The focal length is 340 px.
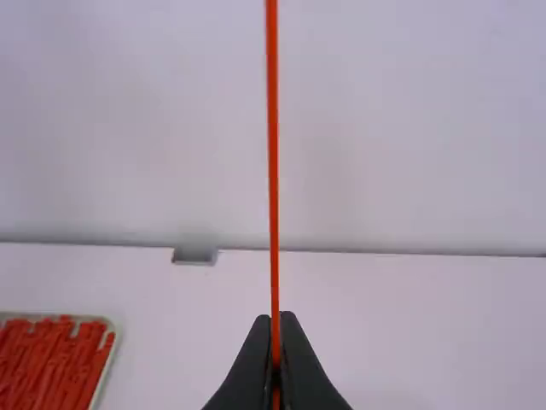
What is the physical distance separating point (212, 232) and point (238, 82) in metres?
0.24

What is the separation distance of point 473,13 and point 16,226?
0.65 m

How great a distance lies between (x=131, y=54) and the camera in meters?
0.35

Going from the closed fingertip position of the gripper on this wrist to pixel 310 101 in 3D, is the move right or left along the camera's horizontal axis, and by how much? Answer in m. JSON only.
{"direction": "right", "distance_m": 0.040}

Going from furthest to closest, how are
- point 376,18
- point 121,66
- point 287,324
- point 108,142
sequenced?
point 108,142, point 121,66, point 376,18, point 287,324

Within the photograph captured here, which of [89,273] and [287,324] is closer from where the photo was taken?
[287,324]

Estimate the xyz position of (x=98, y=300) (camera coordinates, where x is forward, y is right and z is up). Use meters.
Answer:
(0.438, -0.232, -0.120)

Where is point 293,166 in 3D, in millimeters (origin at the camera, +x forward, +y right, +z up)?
(439, 25, 56)

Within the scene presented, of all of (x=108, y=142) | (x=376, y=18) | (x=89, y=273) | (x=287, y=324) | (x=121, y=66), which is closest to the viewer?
(x=287, y=324)

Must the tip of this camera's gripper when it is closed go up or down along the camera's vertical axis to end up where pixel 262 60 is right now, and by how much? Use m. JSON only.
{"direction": "up", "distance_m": 0.193}

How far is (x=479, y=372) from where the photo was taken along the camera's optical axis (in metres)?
0.39

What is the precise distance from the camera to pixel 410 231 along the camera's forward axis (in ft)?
1.69

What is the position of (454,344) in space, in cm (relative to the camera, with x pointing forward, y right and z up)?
(41.5, 22.5, -17.0)

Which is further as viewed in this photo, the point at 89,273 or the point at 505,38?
the point at 89,273

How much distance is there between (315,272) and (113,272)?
0.29 metres

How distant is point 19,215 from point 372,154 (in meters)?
0.52

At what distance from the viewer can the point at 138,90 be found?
1.232 ft

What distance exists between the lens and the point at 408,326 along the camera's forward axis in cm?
43.0

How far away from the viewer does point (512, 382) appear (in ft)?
1.26

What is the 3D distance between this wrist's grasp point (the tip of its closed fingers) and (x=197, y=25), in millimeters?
333

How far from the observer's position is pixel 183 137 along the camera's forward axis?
0.41m

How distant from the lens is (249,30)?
0.34 metres

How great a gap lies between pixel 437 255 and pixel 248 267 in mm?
296

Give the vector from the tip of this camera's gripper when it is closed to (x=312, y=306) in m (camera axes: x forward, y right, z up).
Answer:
(0.351, 0.051, -0.095)

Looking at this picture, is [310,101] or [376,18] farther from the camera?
[310,101]

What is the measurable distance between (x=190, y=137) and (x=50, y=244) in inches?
11.46

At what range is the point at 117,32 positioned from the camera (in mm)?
337
